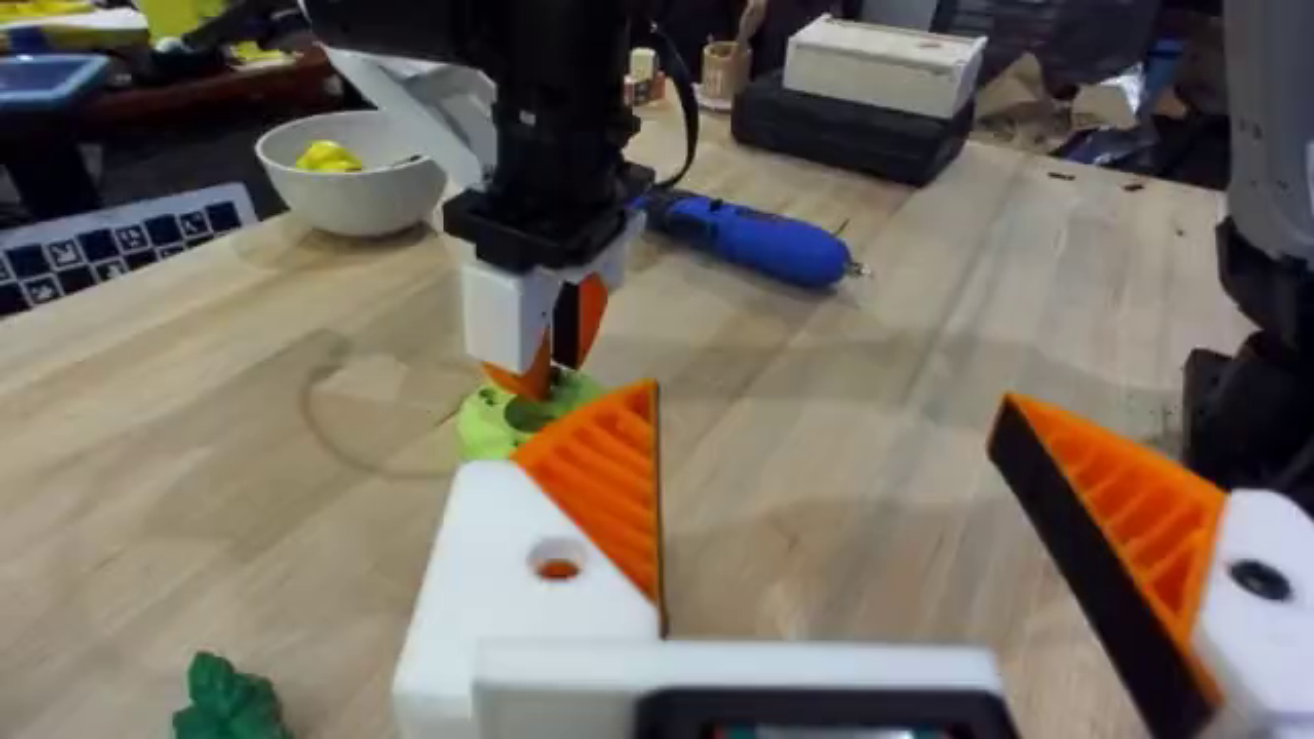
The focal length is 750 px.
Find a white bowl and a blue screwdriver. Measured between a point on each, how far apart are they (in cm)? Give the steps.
White bowl: pixel (352, 175), depth ≈ 55.0 cm
Blue screwdriver: pixel (750, 235), depth ≈ 58.5 cm
Offset in the image plane ≈ 30.0 cm
Depth offset = 58.5 − 55.0 = 3.5 cm
Straight-line distance = √(offset in the image plane² + depth offset²) = √(30.0² + 3.5²) = 30.2 cm
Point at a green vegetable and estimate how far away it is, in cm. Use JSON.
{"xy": [222, 705], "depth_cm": 26.8}
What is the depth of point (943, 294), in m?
0.588
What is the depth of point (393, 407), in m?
0.450
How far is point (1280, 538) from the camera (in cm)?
14.6
